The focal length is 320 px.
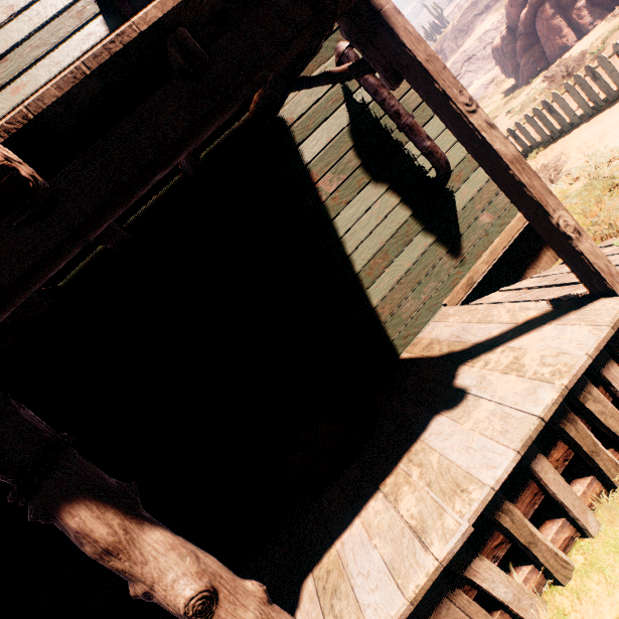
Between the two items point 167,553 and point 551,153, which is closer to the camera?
point 167,553

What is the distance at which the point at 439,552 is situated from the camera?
176 cm

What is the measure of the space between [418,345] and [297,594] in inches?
100

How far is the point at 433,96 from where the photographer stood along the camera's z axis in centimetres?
203

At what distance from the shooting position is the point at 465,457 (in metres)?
2.08

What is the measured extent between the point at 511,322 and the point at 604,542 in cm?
154

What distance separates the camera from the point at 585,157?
20.8 feet

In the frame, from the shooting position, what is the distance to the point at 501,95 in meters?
25.9

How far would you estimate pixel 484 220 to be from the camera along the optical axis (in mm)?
4129

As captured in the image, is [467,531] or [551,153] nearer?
[467,531]

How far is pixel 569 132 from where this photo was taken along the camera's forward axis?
8.24 m

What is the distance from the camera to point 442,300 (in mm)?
3982

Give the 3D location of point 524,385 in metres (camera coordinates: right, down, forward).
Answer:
(1.43, 0.51, 2.14)

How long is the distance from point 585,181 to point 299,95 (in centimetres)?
523

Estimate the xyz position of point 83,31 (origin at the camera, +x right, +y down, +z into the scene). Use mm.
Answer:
(-2297, -2819, 3286)

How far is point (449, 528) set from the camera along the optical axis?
1.82 meters

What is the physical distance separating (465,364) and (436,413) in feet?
1.68

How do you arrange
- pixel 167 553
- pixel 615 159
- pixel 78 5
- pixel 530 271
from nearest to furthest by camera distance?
pixel 167 553
pixel 78 5
pixel 530 271
pixel 615 159

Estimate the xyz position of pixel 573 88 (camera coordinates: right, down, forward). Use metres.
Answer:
(6.29, -5.28, 7.72)

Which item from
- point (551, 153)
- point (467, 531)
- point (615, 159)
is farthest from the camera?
point (551, 153)

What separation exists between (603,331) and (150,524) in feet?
9.47

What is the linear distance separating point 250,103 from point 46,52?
2.03 m

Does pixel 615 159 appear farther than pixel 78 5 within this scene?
Yes
